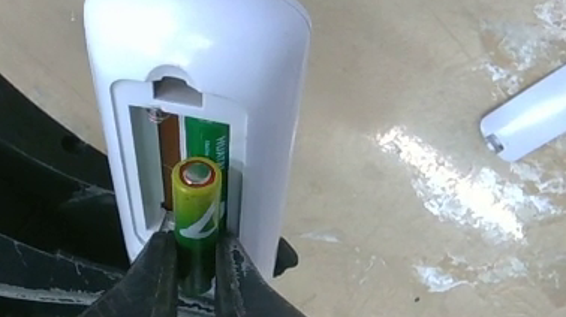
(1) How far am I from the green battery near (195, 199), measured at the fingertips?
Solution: 2.6 cm.
